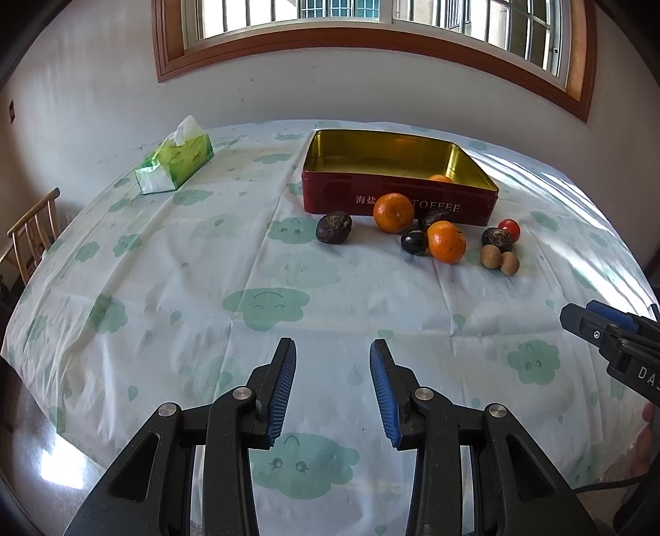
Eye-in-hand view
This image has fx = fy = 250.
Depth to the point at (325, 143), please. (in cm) 37.3 cm
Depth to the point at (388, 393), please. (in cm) 8.0 cm
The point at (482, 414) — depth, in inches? 2.6 in
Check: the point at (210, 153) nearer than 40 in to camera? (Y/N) Y
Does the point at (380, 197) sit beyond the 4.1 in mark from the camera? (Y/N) Y
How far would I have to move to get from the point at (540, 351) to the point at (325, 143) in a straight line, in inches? 16.0 in
